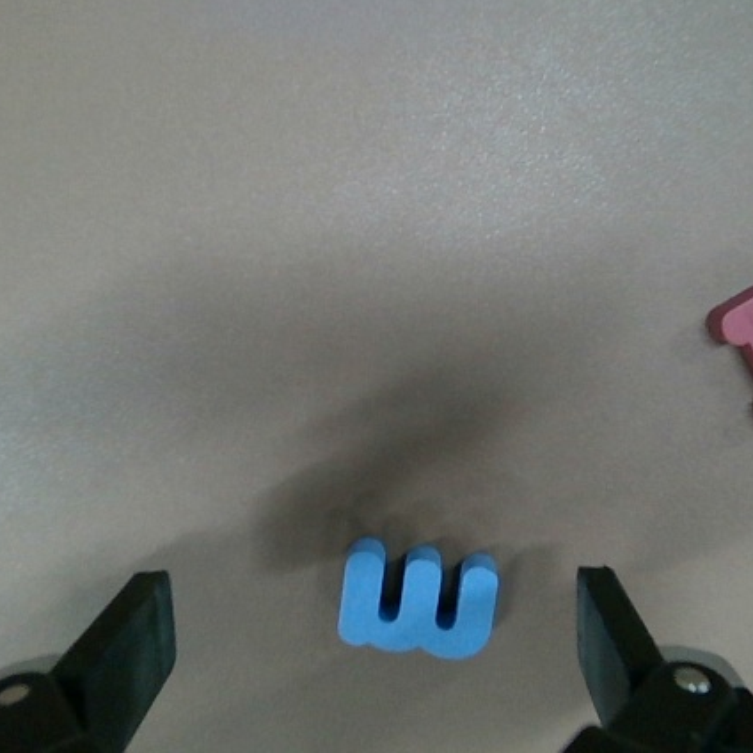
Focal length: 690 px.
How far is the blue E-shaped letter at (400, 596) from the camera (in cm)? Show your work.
True span ≈ 3.6 cm
Edge pixels: (341, 589), (496, 610)
Span in the image = √((496 − 341)² + (610 − 589)²) = 156 px
Distance = focal length × true span ÷ span in the image = 690 × 3.6 ÷ 156 = 15.9 cm
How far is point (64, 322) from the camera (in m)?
0.158
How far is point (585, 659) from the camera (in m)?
0.142
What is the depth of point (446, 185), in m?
0.154
